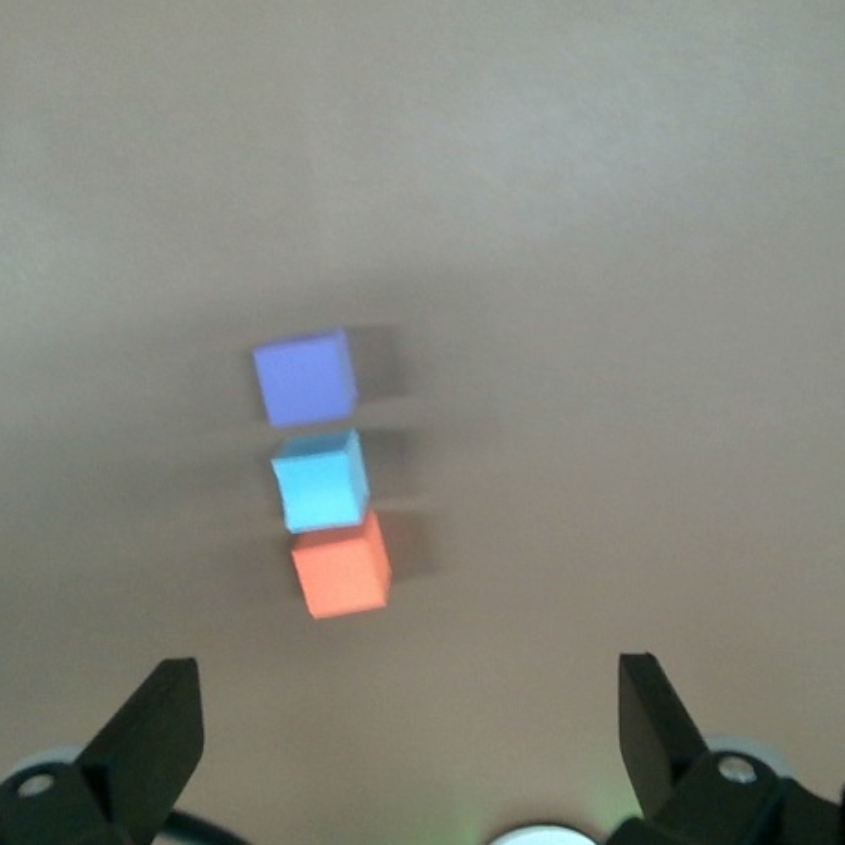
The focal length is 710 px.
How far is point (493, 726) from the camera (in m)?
0.69
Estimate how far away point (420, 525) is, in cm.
63.3
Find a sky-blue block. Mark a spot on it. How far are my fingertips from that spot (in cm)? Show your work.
Where the fingertips would meet: at (410, 666), depth ≈ 16.4 cm
Sky-blue block: at (319, 470), depth ≈ 55.2 cm
Forward = object depth − fingertip depth = 55.2 − 16.4 = 38.8 cm
Right of the fingertips ≈ -9.6 cm
Down from the fingertips ≈ -1.1 cm
Distance = √(forward² + right² + down²) = √(38.8² + (-9.6)² + (-1.1)²) = 40.0 cm
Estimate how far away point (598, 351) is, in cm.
58.9
